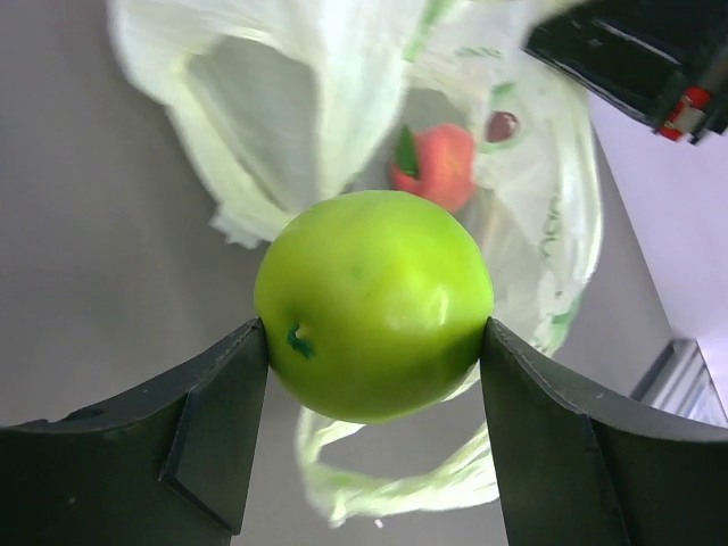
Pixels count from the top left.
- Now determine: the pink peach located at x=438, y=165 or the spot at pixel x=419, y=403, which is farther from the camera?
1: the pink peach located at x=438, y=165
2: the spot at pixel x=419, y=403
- 1
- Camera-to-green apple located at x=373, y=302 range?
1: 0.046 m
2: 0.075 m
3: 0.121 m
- 3
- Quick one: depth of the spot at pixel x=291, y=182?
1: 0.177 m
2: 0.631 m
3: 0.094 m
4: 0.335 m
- 4
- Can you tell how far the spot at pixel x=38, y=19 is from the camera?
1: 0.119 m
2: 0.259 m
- 2
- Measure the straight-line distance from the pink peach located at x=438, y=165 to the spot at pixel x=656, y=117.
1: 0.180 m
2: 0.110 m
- 1
